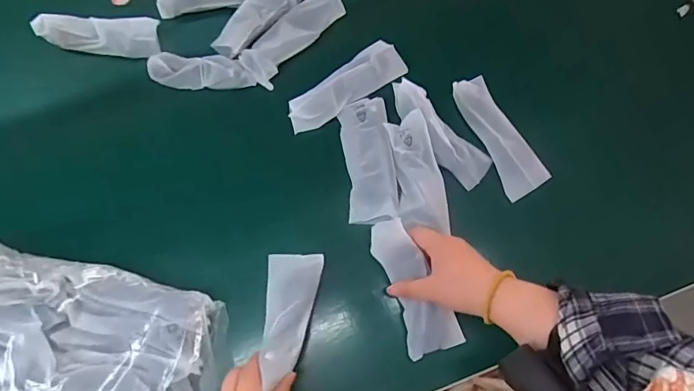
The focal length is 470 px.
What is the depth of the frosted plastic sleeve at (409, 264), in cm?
49.0
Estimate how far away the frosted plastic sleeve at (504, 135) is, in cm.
53.6
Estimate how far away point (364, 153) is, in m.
0.526
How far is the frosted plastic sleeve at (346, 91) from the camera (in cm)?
54.9
